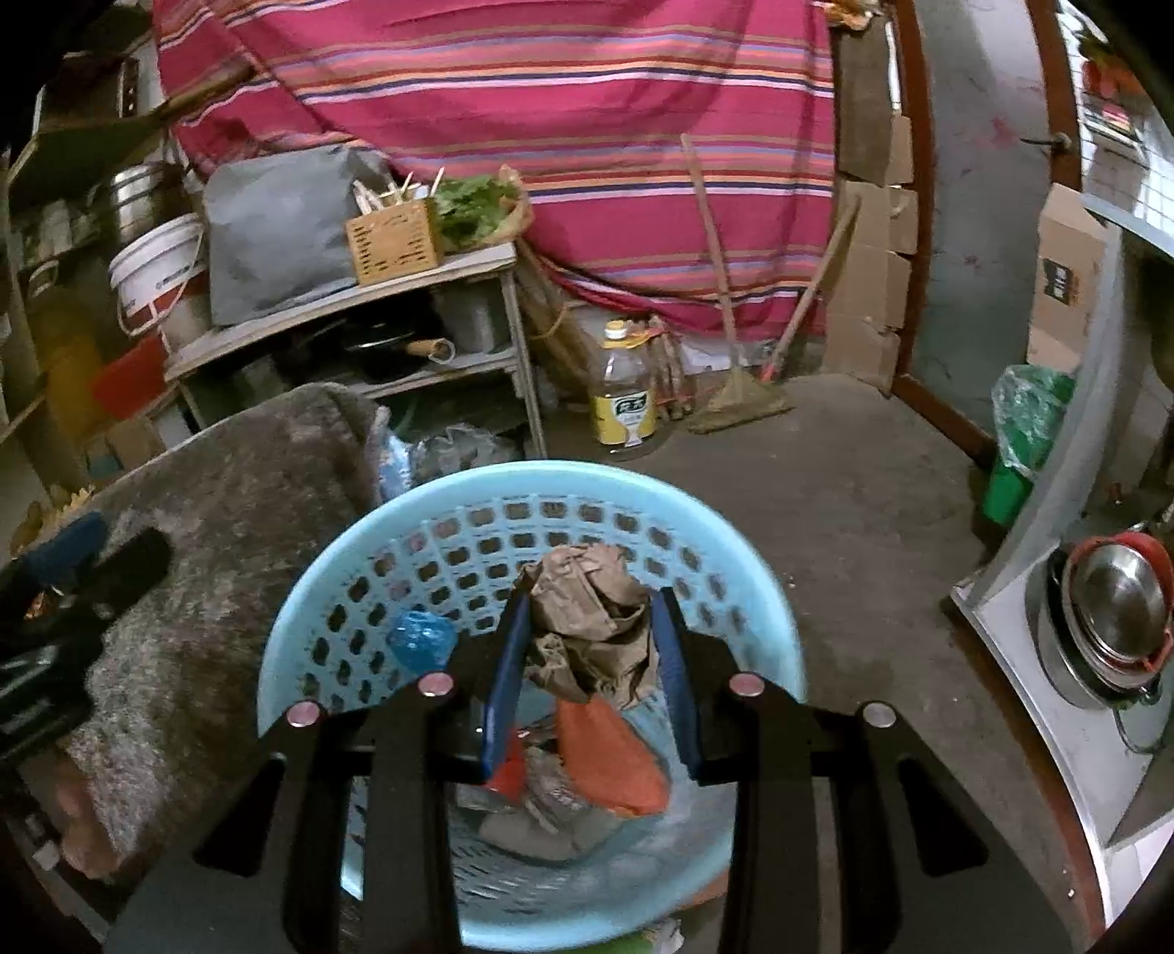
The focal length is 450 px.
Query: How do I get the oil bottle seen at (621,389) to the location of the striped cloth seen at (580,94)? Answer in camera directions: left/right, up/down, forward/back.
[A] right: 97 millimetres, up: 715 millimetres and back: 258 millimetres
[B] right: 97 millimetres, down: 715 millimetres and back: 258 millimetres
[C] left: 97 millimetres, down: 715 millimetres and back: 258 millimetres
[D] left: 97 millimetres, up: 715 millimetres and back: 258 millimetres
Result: D
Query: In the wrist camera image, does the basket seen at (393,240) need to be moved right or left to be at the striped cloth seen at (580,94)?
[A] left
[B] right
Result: B
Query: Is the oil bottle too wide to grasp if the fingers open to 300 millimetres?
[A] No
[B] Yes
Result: A
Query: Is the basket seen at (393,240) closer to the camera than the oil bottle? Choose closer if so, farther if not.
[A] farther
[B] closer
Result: B
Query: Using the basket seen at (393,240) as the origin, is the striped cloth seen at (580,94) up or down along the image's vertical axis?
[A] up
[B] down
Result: A
